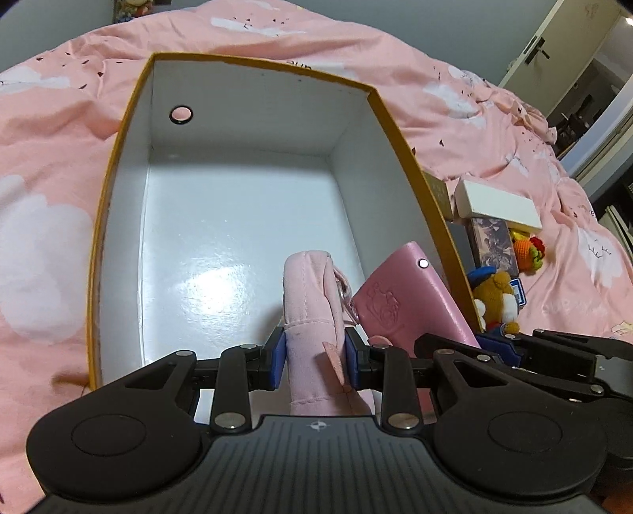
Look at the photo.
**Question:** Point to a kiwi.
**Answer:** Not in frame.

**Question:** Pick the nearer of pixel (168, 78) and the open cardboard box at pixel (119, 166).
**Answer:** The open cardboard box at pixel (119, 166).

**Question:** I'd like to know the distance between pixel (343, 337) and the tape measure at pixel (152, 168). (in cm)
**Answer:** Not found.

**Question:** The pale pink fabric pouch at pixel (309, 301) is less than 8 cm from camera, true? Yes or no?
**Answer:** No.

